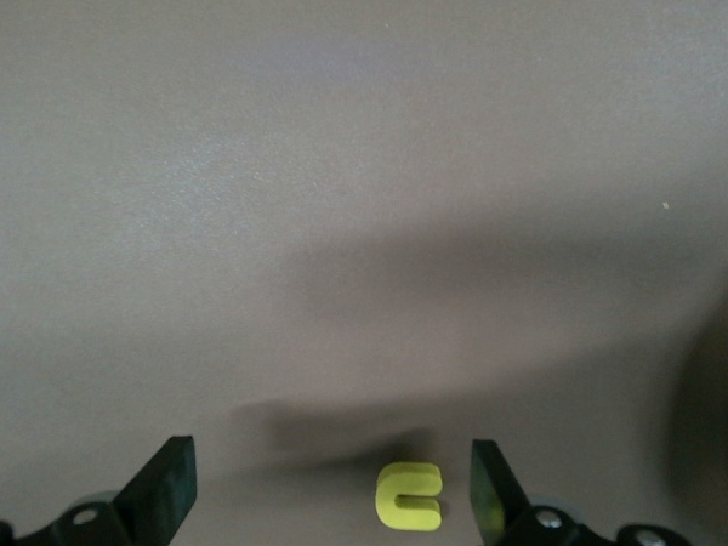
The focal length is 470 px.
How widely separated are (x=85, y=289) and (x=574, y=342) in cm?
18.4

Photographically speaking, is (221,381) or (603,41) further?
(221,381)

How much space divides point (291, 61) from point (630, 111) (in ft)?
0.383

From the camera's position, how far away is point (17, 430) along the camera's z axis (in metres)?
0.190

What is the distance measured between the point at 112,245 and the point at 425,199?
0.388 feet

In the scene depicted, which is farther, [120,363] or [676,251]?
[120,363]

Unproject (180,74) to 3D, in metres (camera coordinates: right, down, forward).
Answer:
(-0.066, -0.071, 0.168)

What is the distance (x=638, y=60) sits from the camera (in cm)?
15.5

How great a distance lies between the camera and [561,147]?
0.160 meters

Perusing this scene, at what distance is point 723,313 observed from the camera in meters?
0.161

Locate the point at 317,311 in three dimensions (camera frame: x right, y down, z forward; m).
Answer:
(-0.017, 0.014, 0.174)

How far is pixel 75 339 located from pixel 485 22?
7.51 inches

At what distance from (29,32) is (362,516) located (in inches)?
8.62

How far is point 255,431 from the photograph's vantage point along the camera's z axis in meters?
0.181

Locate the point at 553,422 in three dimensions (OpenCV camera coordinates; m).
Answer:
(0.070, 0.055, 0.171)

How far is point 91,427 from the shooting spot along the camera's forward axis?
0.187 metres

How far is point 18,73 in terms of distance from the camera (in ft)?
0.568

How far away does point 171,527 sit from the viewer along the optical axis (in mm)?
131

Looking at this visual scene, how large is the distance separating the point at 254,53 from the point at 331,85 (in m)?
0.030

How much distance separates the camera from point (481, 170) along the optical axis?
6.42 inches

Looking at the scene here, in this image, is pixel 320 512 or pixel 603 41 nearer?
pixel 603 41
